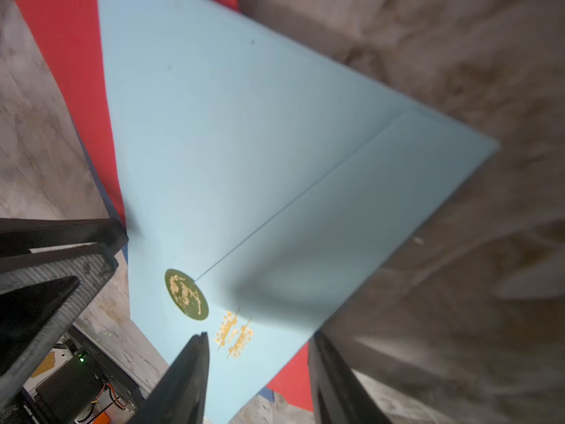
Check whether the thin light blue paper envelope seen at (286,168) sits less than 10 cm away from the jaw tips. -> Yes
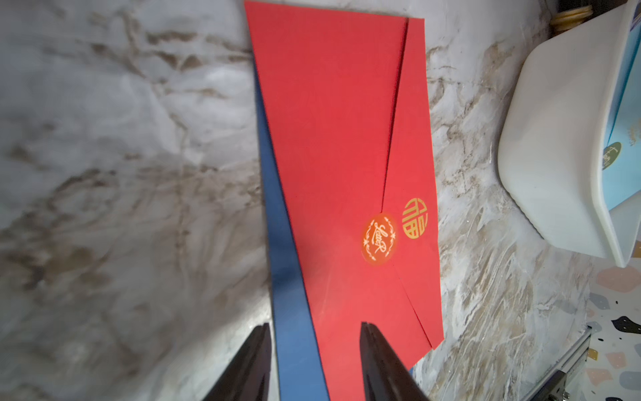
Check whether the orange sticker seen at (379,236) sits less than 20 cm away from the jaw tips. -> Yes
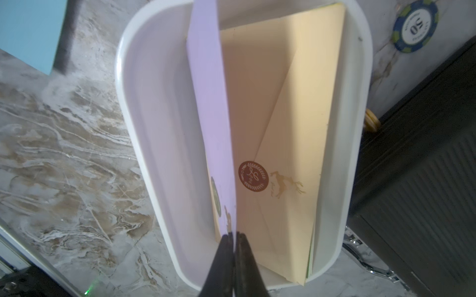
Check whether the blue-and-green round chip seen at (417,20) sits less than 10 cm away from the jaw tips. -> No
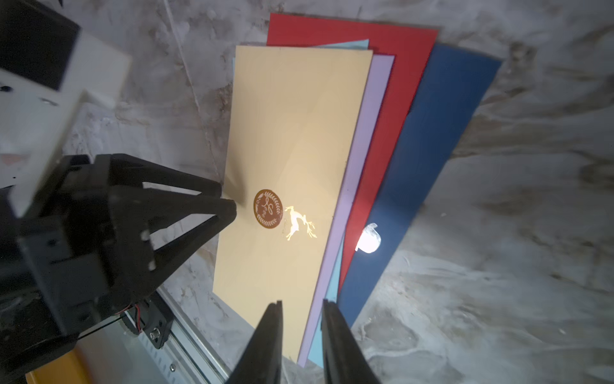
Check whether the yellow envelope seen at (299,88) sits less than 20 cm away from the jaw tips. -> Yes
